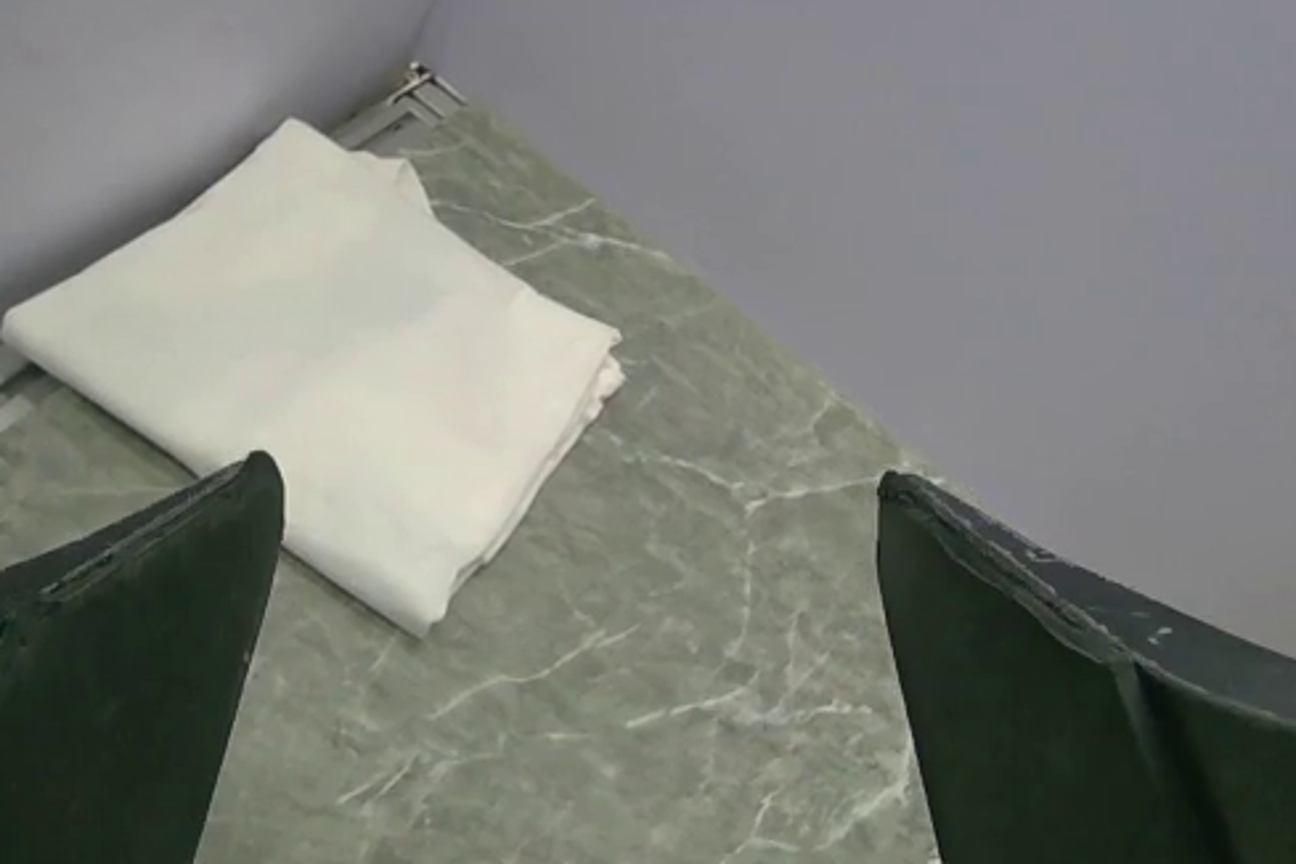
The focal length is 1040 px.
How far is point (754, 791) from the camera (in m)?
0.530
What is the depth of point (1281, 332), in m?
0.630
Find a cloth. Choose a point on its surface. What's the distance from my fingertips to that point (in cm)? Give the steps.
Where the fingertips would meet: at (575, 490), depth: about 14.9 cm
Cloth: at (306, 319), depth: about 53.0 cm
Ahead = object depth - fingertip depth = 53.0 - 14.9 = 38.1 cm
Right of the fingertips: about -15.3 cm
Down from the fingertips: about -4.2 cm
Distance = sqrt(ahead^2 + right^2 + down^2) = sqrt(38.1^2 + (-15.3)^2 + (-4.2)^2) = 41.3 cm
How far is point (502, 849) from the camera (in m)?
0.449
